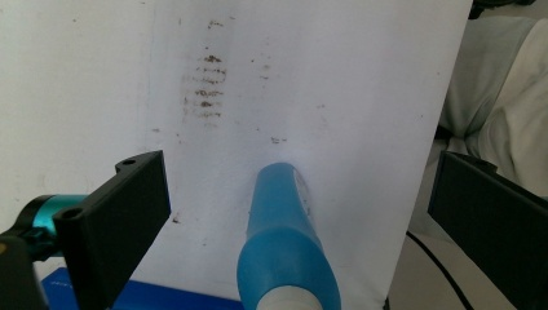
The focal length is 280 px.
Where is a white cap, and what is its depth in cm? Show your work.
Location: (286, 297)
Edge pixels: (263, 297), (316, 297)
Span in the image = 316 - 263 = 53 px
Physical span ≈ 2.5 cm
Depth = focal length * physical span / span in the image = 280 * 2.5 / 53 = 13.2 cm
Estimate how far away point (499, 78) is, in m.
0.384
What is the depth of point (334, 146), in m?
0.296
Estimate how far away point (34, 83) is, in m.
0.289
